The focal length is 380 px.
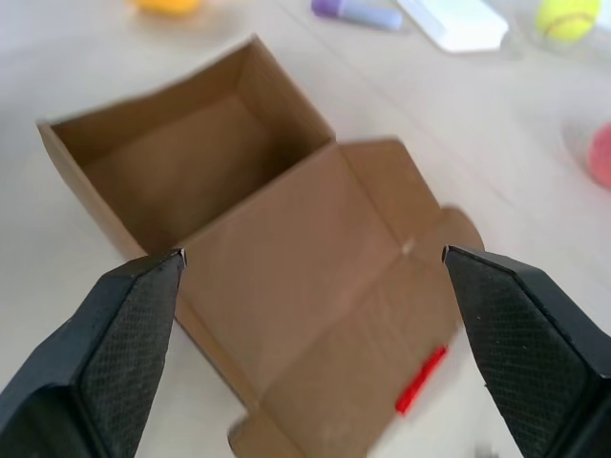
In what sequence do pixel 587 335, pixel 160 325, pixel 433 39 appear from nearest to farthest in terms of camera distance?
pixel 587 335 < pixel 160 325 < pixel 433 39

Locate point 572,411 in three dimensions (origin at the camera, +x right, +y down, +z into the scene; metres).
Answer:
(0.043, 0.029, 0.059)

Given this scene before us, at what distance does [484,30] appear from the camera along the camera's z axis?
44.8cm

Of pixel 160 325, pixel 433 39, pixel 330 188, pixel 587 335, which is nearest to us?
pixel 587 335

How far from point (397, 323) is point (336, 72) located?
0.27 m

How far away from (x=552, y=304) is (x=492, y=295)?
0.047 feet

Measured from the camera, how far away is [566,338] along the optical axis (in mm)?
61

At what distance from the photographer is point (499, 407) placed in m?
0.08

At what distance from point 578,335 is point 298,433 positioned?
0.501 feet

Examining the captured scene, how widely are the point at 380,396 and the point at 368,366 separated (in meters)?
0.02

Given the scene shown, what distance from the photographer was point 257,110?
0.27 metres

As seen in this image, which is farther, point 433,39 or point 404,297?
point 433,39

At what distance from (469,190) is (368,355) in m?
0.16

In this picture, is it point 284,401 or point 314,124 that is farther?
point 314,124

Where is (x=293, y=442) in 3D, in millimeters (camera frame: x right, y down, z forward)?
(-3, 102, 178)

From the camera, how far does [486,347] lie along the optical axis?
3.28 inches

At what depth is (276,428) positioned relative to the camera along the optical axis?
0.18m

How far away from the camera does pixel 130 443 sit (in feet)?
0.22

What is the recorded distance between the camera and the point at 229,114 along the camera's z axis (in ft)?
0.89

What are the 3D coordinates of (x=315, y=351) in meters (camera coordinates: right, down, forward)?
(0.009, 0.069, 0.210)

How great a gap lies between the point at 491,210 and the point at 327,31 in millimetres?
285

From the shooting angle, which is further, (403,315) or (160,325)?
(403,315)

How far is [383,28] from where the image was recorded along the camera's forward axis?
0.46m
